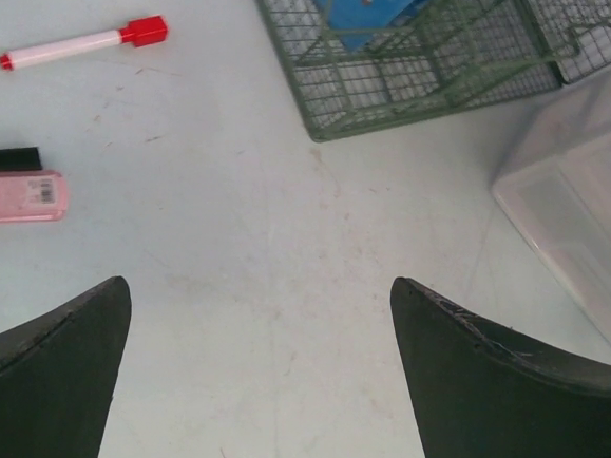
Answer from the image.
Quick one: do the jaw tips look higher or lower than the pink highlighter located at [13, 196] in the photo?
lower
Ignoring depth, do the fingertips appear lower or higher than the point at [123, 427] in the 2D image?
higher
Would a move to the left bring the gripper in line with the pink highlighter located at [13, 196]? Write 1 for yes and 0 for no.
1
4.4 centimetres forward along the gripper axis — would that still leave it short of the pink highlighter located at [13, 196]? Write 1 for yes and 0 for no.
1
